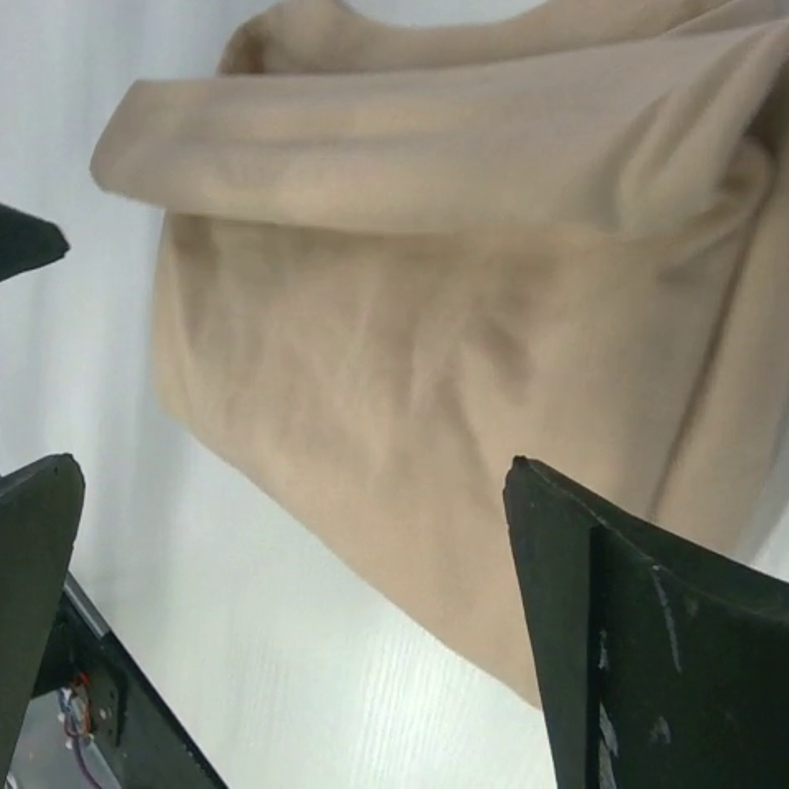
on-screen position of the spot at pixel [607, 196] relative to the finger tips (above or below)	Above.
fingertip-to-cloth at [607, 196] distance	88 millimetres.
